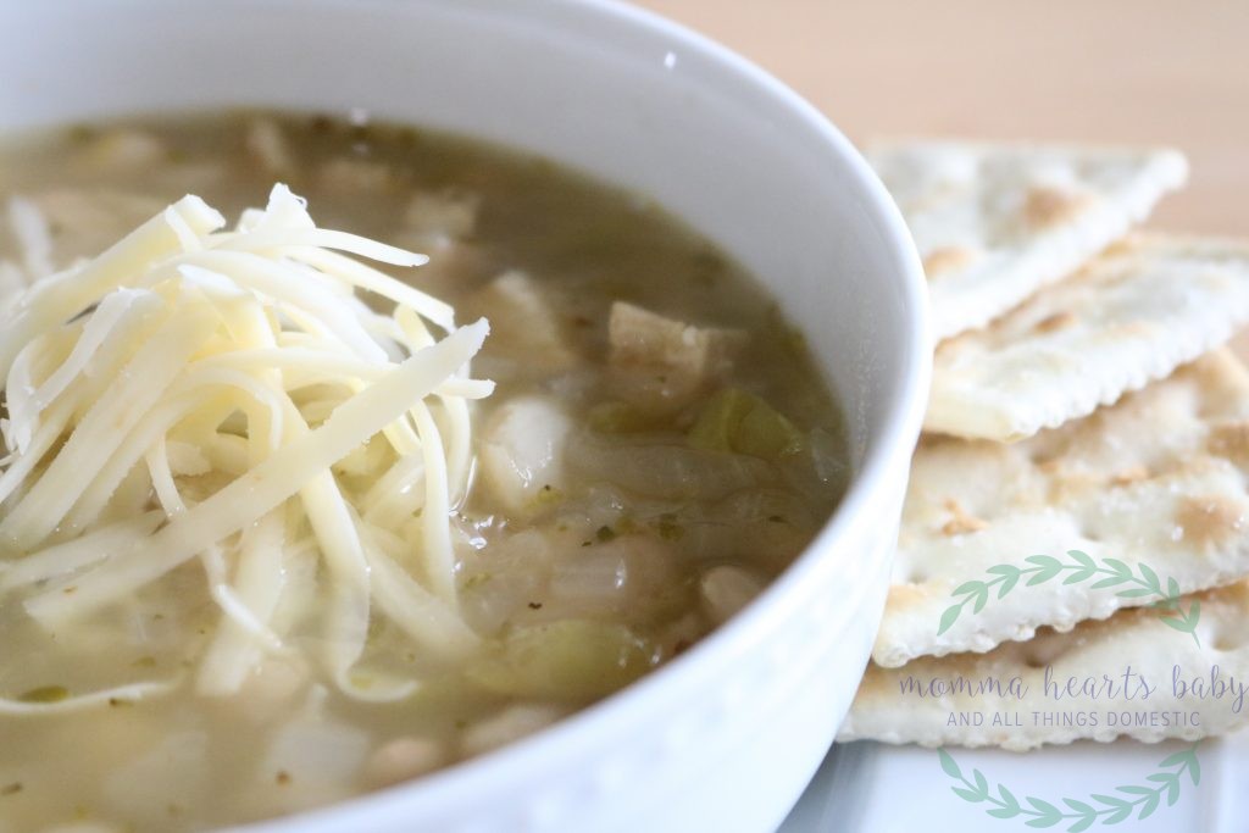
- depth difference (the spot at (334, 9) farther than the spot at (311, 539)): 2.8 inches
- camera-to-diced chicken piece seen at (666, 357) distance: 10.9 inches
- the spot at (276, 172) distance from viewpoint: 12.5 inches
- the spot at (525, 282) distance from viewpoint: 11.5 inches
